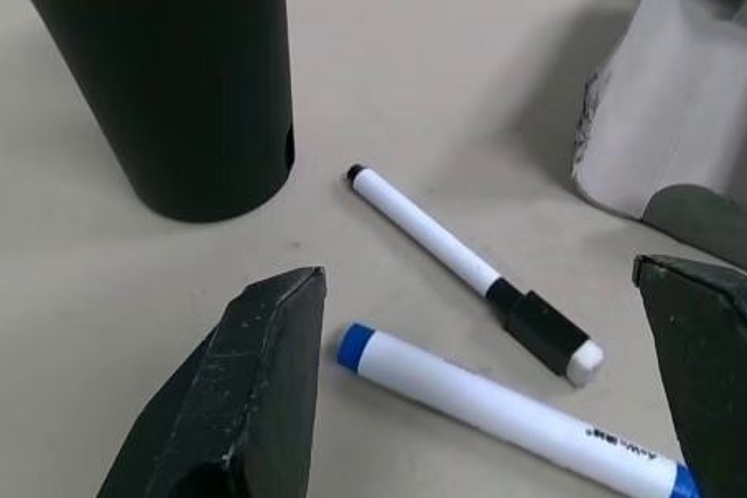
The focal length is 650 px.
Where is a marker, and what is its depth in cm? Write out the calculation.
Location: (575, 446)
Opposite edges: (519, 446), (539, 401)
Size in pixels = √((539 - 519)² + (446 - 401)²) = 49 px
Real size ≈ 1.2 cm
Distance from the camera = focal length × real size / size in pixels = 650 × 1.2 / 49 = 15.9 cm
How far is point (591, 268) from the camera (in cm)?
20.3
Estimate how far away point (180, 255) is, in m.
0.20
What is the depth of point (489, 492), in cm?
15.8
